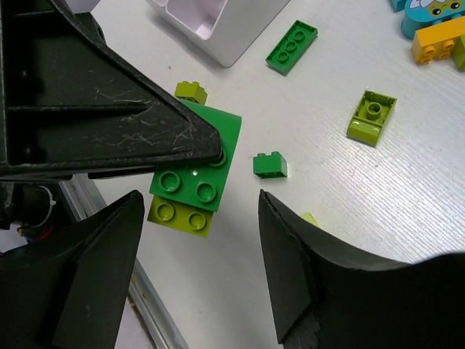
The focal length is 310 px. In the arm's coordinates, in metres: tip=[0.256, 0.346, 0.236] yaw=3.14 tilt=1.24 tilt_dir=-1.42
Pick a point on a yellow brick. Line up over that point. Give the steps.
Yellow brick: pixel (434, 42)
Going straight down, the gripper lands at: (200, 198)
Offset right in the image ≈ 0.161 m
Offset up in the image ≈ 0.175 m
Image right, in the arm's axes = (cos(yaw), sin(yaw)) = (cos(3.14), sin(3.14)) = (-1.000, 0.002)
Image up, in the arm's axes = (-sin(yaw), cos(yaw)) = (-0.002, -1.000)
Move = offset right * image right + offset up * image up = 0.161 * (-1.000, 0.002) + 0.175 * (-0.002, -1.000) = (-0.161, -0.175) m
New position = tip + move = (0.256, 0.346) + (-0.161, -0.175) = (0.095, 0.171) m
Length of the move = sqrt((-0.161)^2 + (-0.175)^2) = 0.238 m
Lined up before moving (within 0.02 m)? 0.238 >= 0.02, so no
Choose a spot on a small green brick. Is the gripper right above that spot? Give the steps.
Small green brick: pixel (268, 165)
Going straight down, the gripper lands at: (200, 198)
Offset right in the image ≈ -0.011 m (as if seen from straight overhead; perspective puts the point's pixel right of the landing spot)
Offset up in the image ≈ 0.073 m
Image right, in the arm's axes = (cos(yaw), sin(yaw)) = (cos(3.14), sin(3.14)) = (-1.000, 0.002)
Image up, in the arm's axes = (-sin(yaw), cos(yaw)) = (-0.002, -1.000)
Move = offset right * image right + offset up * image up = -0.011 * (-1.000, 0.002) + 0.073 * (-0.002, -1.000) = (0.011, -0.073) m
New position = tip + move = (0.256, 0.346) + (0.011, -0.073) = (0.267, 0.273) m
Length of the move = sqrt(0.011^2 + (-0.073)^2) = 0.074 m
Lined up (within 0.02 m)? 0.074 >= 0.02, so no
